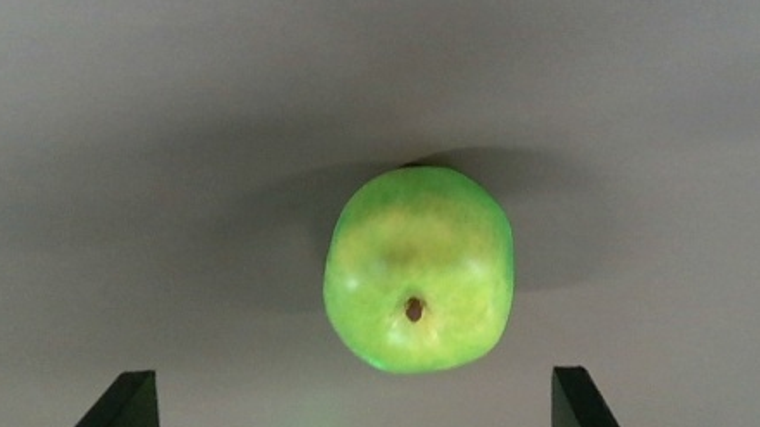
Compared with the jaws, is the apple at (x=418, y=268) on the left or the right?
right
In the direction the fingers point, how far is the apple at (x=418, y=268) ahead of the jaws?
approximately 0.088 metres
